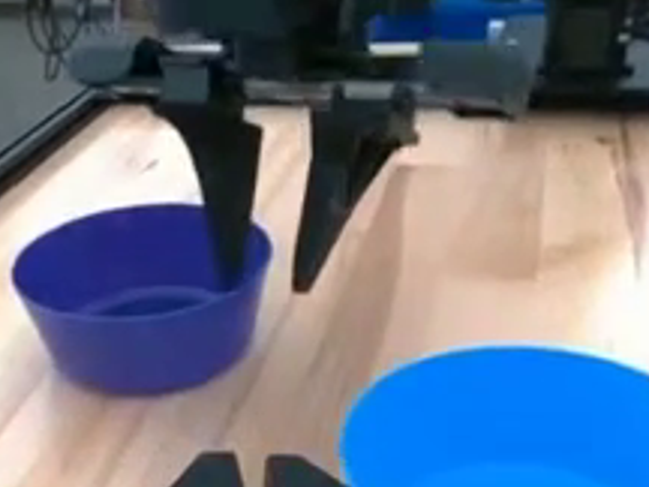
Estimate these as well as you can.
### The surface at [395, 160] is how far from the camera? Tell me briefly.
69.0cm, roughly.

### which one is more distant the surface at [103, 241] or the surface at [563, 214]
Answer in a sentence.
The surface at [563, 214] is further away.

### Depth of the surface at [383, 329] from the viewer? Tell me briefly.
Around 48.6cm.

